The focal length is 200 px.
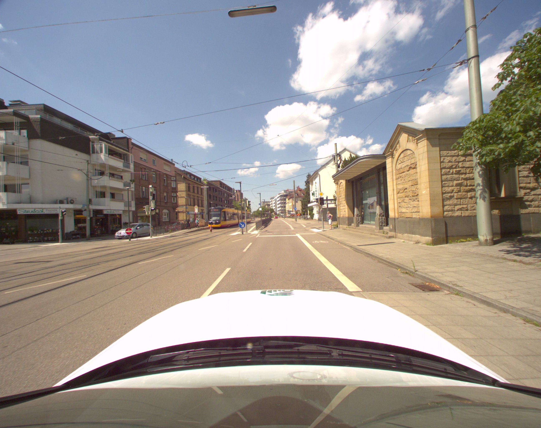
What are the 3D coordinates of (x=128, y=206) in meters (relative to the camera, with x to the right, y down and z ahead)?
(-21.06, -0.82, 29.32)

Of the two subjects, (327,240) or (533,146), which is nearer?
(533,146)

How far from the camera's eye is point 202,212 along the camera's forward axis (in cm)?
6367

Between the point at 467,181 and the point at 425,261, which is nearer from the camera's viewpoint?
the point at 425,261

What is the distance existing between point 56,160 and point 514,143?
33276mm

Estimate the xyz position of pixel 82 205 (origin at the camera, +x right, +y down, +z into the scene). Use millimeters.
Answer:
(-20342, -731, 21529)

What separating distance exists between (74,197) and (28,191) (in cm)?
532

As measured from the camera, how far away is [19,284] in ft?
18.4

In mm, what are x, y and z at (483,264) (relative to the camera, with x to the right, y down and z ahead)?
(5373, 1299, 5193)

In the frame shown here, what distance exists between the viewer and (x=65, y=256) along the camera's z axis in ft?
34.5

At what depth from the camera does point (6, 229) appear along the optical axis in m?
20.0

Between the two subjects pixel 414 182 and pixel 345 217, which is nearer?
pixel 414 182

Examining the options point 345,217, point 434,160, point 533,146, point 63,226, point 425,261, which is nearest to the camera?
point 533,146

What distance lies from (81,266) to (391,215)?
45.7 feet

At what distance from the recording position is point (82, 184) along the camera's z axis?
24239mm

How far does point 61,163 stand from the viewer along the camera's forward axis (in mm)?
21909

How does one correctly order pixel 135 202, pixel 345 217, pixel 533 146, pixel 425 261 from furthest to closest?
1. pixel 135 202
2. pixel 345 217
3. pixel 425 261
4. pixel 533 146

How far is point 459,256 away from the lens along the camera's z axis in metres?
6.09

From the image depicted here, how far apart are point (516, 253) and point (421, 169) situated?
386 cm

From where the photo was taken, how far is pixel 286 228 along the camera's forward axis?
23.8m

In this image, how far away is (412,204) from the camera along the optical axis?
903 centimetres

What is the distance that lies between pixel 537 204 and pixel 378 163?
243 inches

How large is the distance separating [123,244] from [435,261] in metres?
18.8
